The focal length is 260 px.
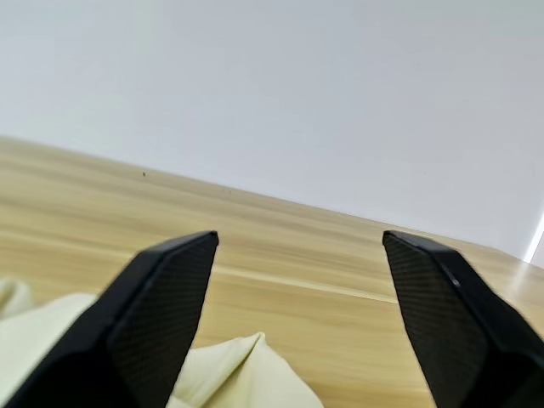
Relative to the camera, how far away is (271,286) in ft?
0.915

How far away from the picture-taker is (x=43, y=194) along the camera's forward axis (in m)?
0.346

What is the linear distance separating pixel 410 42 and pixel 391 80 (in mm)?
76

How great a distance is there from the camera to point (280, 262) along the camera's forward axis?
0.336 m

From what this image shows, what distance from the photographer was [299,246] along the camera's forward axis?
15.81 inches

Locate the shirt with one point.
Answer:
[229, 373]

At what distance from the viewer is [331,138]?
1.808 ft

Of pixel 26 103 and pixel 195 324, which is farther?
pixel 26 103

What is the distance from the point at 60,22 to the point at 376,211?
2.427 feet

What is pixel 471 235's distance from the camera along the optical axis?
2.151ft

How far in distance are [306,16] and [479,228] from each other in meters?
0.631

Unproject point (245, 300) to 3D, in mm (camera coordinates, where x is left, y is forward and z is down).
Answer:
(31, 249, 79)

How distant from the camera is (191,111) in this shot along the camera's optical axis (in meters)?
0.523

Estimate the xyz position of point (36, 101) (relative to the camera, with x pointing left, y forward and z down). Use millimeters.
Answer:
(481, 510, -234)

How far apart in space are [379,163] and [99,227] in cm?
52.9

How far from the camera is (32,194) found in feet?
1.109

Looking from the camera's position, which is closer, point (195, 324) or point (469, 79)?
point (195, 324)

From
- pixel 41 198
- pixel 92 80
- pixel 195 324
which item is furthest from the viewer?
pixel 92 80
